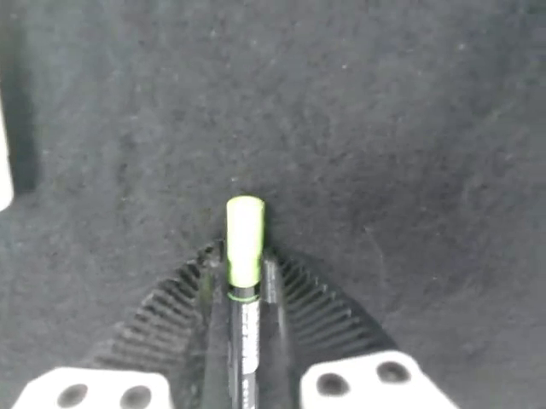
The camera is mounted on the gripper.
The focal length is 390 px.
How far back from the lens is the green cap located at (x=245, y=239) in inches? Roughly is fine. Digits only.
4
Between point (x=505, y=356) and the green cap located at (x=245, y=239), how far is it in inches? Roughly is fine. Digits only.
4
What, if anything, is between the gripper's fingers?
A pen or marker with a green end is between the gripper's fingers.
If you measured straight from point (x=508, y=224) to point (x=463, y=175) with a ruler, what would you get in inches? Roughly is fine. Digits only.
1
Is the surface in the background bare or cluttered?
Mostly bare
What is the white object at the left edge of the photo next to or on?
The white object is on the dark grey surface.
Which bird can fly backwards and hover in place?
The hummingbird
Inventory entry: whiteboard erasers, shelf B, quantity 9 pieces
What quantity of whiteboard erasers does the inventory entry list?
The entry lists 9 pieces.
